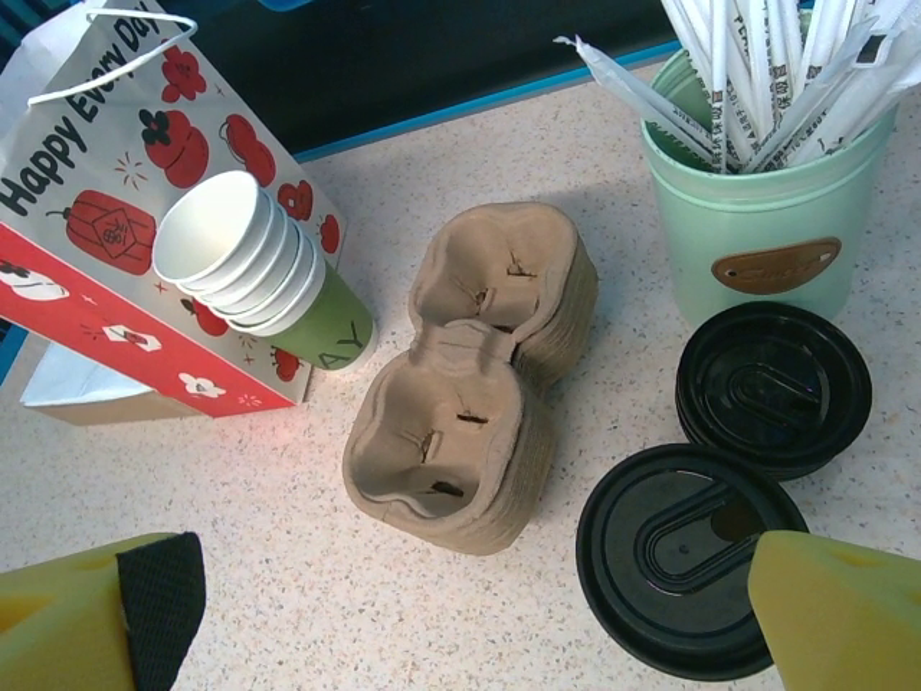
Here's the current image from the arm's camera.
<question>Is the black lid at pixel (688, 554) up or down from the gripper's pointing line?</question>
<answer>Down.</answer>
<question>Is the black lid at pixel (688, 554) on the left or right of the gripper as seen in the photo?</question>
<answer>Right.</answer>
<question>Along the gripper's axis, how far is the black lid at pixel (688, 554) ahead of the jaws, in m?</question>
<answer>0.089 m.</answer>
